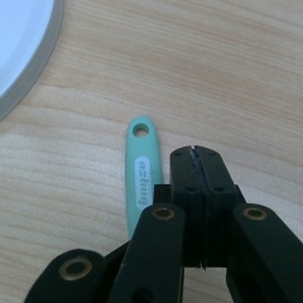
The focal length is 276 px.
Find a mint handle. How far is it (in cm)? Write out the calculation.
Pixel: (140, 172)
Endpoints: (125, 177), (162, 177)
Span in pixels = 162 - 125 = 37 px
Physical span ≈ 1.7 cm
Depth = focal length × physical span / span in pixels = 276 × 1.7 / 37 = 12.7 cm
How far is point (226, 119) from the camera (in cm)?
14.3
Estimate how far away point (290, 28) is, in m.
0.161
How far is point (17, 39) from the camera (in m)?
0.148
